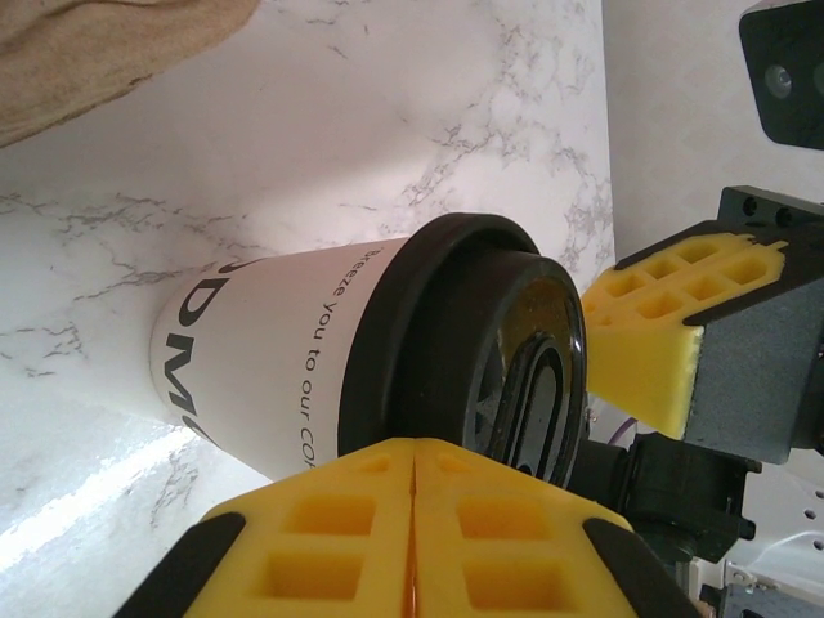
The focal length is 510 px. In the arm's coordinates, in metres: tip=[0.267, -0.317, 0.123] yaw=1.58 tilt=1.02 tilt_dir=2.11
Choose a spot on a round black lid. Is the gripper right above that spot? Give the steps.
Round black lid: at (496, 348)
Spot straight below the gripper: (288, 427)
Error right in the image ≈ 0.021 m
Error up in the image ≈ 0.020 m
Image right, in the arm's axes = (cos(yaw), sin(yaw)) = (cos(1.58), sin(1.58)) = (-0.009, 1.000)
Image up, in the arm's axes = (-sin(yaw), cos(yaw)) = (-1.000, -0.009)
Move = error right · image right + error up · image up = 0.021 · (-0.009, 1.000) + 0.020 · (-1.000, -0.009) = (-0.020, 0.021) m
Goal = tip + move = (0.267, -0.317) + (-0.020, 0.021) = (0.247, -0.296) m
Distance to move = √((-0.020)² + 0.021²) = 0.029 m
Lined up (within 0.02 m)? 0.029 ≥ 0.02, so no
